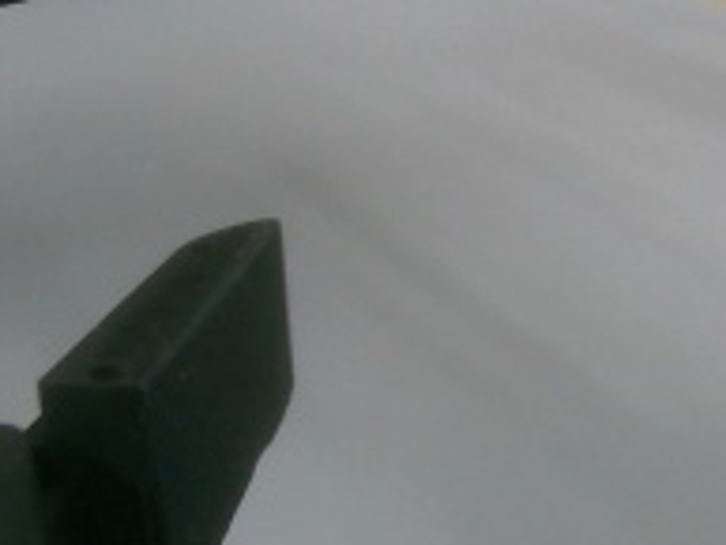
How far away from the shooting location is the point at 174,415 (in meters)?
0.072

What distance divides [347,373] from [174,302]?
0.188 metres

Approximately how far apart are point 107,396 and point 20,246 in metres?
0.293

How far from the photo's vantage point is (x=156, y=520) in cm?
7.1

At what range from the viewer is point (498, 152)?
14.14 inches

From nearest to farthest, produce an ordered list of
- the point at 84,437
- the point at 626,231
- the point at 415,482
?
the point at 84,437, the point at 415,482, the point at 626,231

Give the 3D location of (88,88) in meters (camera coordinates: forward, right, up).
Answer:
(0.441, -0.138, 0.095)

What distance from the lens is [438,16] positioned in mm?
482

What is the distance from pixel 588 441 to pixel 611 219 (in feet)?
0.361

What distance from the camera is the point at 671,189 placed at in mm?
324

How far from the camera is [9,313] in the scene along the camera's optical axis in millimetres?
307

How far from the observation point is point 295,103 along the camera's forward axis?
411 millimetres

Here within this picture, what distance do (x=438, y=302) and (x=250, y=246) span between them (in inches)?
7.86

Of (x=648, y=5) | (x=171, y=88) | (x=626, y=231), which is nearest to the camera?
(x=626, y=231)

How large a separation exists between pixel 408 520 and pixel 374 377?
53 millimetres

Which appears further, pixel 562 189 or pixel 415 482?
pixel 562 189

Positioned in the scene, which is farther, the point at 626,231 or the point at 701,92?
the point at 701,92

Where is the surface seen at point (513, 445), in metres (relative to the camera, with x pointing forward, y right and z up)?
(0.235, 0.044, -0.050)

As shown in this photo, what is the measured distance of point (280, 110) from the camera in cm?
40.5

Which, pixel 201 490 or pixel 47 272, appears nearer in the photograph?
pixel 201 490

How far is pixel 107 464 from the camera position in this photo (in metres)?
0.069

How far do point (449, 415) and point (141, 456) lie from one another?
0.186 metres

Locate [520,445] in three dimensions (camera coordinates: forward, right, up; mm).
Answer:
(235, 46, -50)
